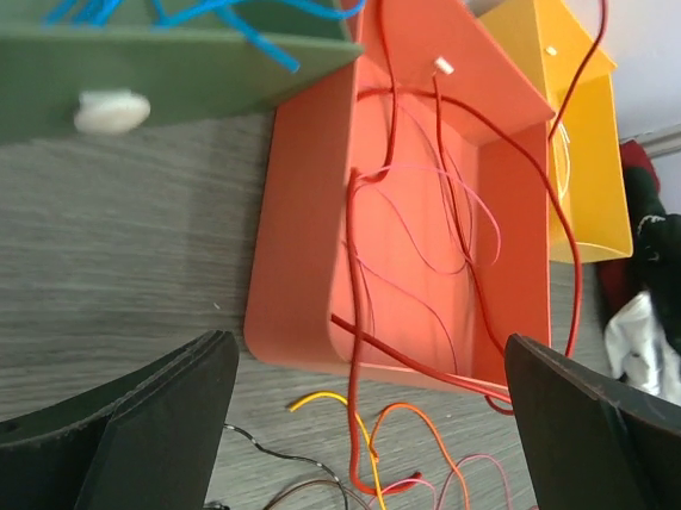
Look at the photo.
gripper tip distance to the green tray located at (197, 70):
3.9 inches
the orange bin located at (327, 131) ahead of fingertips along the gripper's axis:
3.4 inches
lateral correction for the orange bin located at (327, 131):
left
